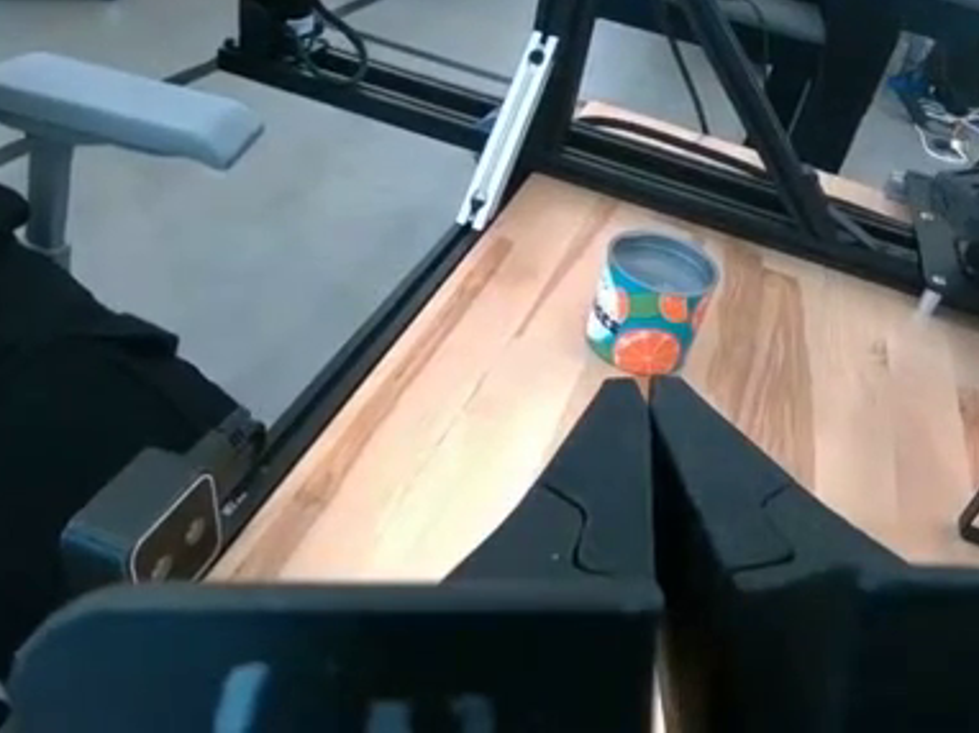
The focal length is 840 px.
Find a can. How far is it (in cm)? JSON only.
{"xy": [659, 275], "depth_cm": 46.4}
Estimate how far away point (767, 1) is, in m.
1.021
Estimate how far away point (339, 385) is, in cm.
41.5
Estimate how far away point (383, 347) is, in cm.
44.6
